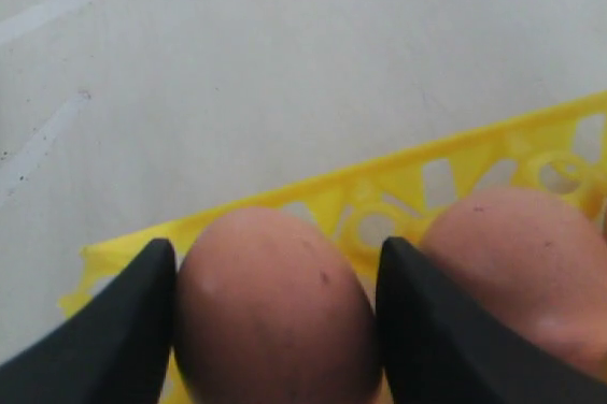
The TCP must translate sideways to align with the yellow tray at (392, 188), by 0.041 m to the right.
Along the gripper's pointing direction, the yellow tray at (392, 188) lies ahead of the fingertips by 0.069 m.
